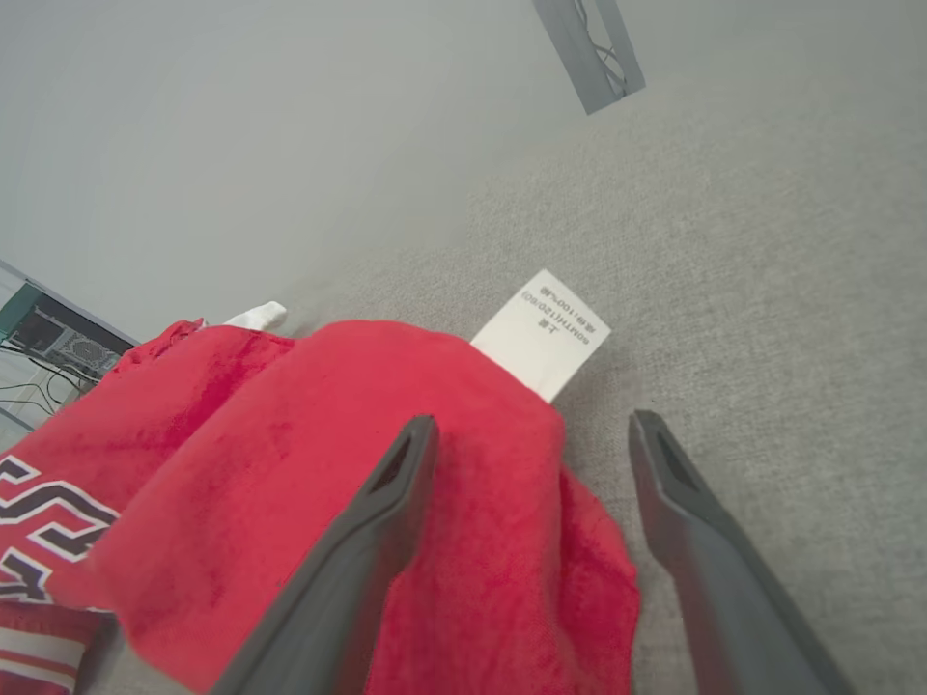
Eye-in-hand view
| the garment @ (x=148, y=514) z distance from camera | 5 inches. |
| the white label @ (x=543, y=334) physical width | 1 inch. |
